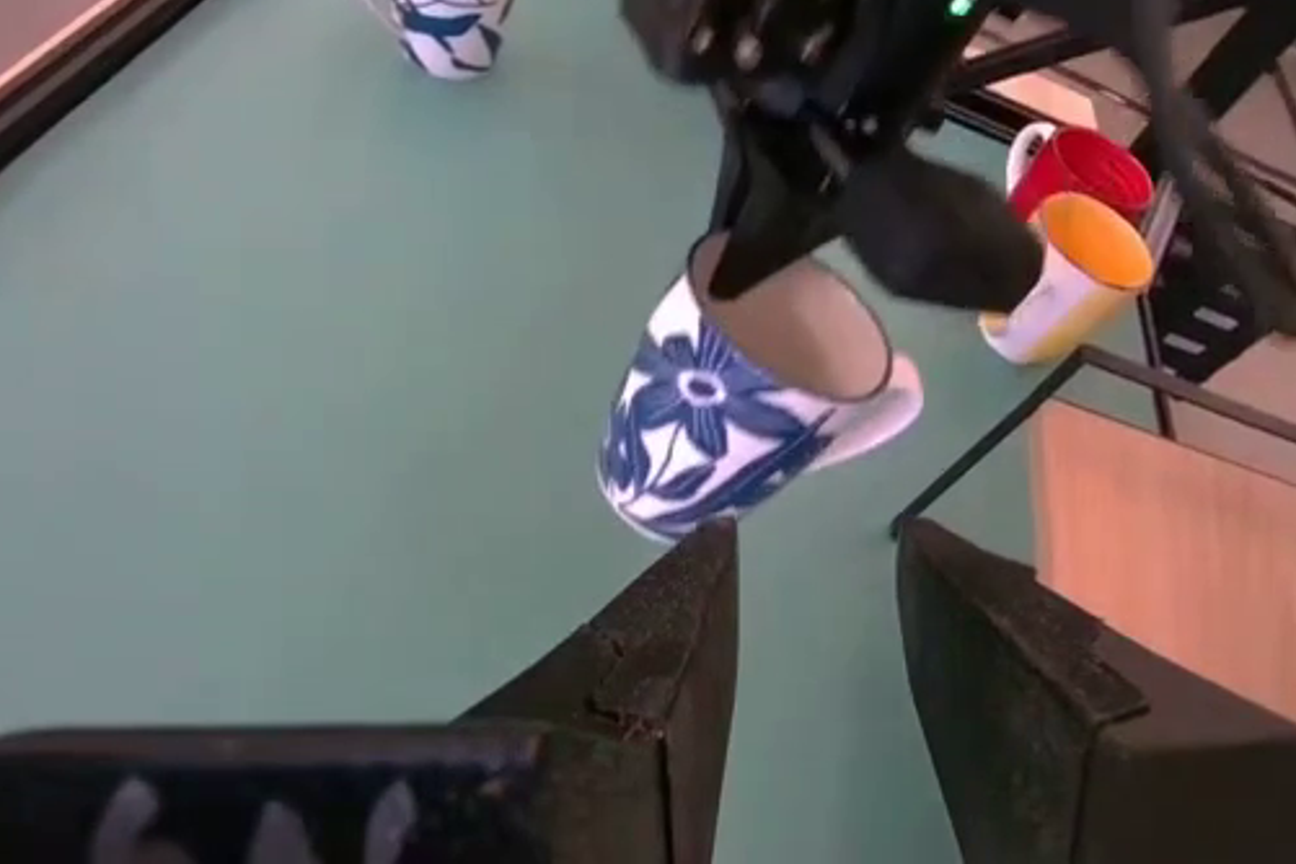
If the picture were mirrored top-to-bottom, would the red mug located at 1061,156 then sit nearer the top edge than the handle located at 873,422?
no
Suppose the red mug located at 1061,156 and the handle were shifted, keeping their distances from the camera, so it looked straight through both. Which would be in front, the handle or the red mug located at 1061,156?
the handle
Suppose a tracker confused the two and placed the blue-rimmed mug located at 769,389 at the red mug located at 1061,156's location. In the image, is its error toward the right or left?
right
If the red mug located at 1061,156 had to be moved to sit on the centre marker, should it go right or left?
left
To look directly at the handle, should a person sharing the camera's viewpoint turn right or left?
right
If the arm reached for the image centre instead of the handle, which way would it be off from the handle, left or right?
left
